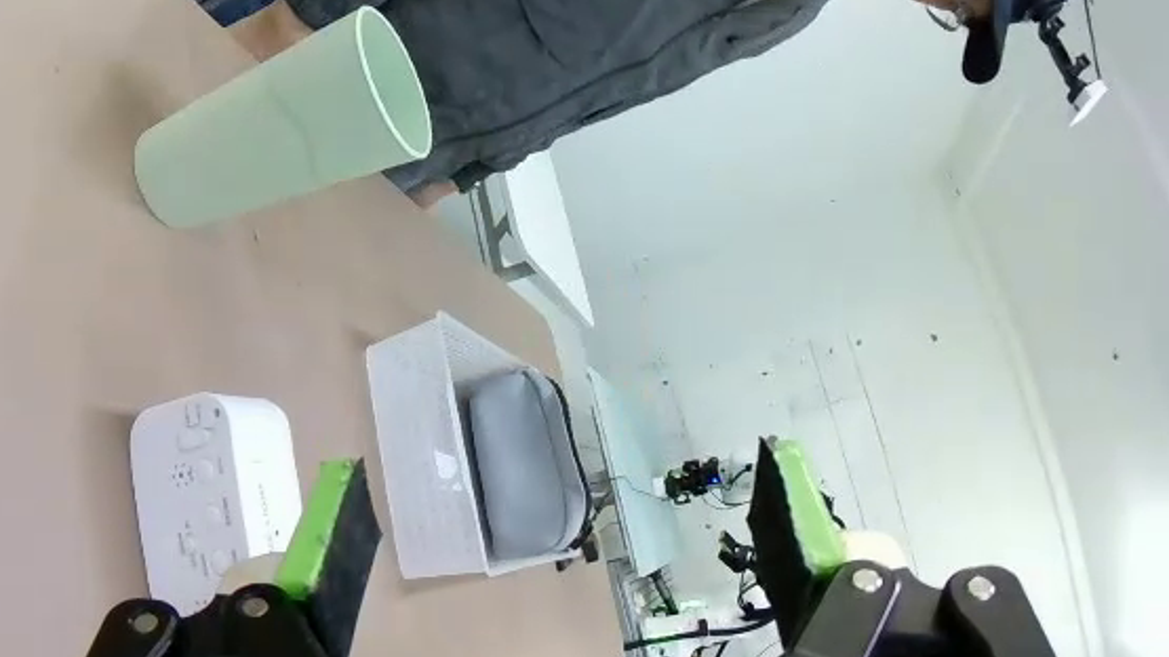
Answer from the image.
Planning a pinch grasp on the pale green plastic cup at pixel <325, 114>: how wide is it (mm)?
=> 74mm
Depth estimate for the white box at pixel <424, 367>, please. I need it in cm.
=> 59.5cm
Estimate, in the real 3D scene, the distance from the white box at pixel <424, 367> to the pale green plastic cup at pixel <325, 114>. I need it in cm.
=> 27.8cm
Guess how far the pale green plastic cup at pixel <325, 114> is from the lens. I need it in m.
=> 0.371m
